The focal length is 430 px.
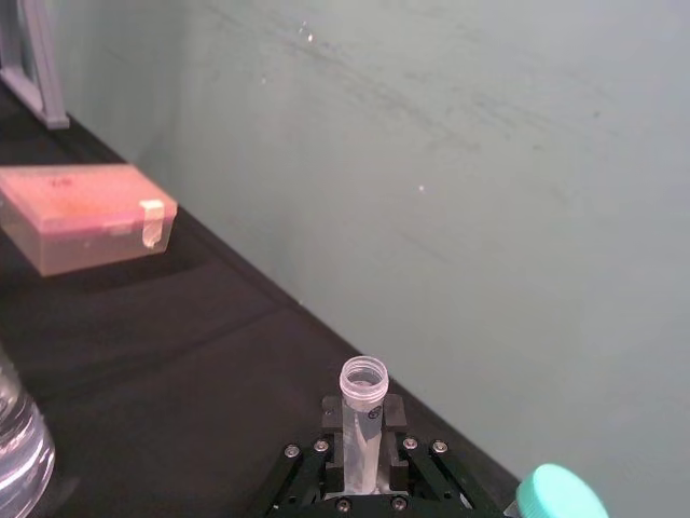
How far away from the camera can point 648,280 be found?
0.546 meters

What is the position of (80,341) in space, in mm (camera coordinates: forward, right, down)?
(302, -189, 59)

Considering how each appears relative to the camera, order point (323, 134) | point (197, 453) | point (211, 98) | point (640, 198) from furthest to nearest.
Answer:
point (211, 98)
point (323, 134)
point (640, 198)
point (197, 453)

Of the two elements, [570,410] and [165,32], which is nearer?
[570,410]

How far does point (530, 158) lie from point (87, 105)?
1162 mm

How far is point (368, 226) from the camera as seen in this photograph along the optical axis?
2.517ft

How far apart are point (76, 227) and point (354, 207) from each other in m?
0.504

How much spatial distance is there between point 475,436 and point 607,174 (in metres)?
0.485

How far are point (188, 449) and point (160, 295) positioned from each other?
14.6 centimetres

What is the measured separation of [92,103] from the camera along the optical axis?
1.148 m

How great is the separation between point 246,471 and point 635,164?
560 millimetres

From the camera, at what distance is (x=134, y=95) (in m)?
1.036

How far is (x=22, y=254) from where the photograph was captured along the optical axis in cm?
34.5

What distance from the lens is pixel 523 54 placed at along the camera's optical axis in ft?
1.866

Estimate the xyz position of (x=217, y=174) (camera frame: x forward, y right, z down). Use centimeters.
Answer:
(94.3, -28.1, -19.0)

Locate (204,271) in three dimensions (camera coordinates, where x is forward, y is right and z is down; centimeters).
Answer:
(41.4, -13.6, 1.1)

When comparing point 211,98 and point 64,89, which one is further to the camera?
point 64,89

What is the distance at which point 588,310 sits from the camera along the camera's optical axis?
23.46 inches

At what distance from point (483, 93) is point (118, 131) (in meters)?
0.949

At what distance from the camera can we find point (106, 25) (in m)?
1.030

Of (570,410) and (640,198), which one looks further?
(570,410)

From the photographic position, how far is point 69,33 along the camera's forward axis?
1127mm

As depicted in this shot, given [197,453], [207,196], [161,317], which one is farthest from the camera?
[207,196]
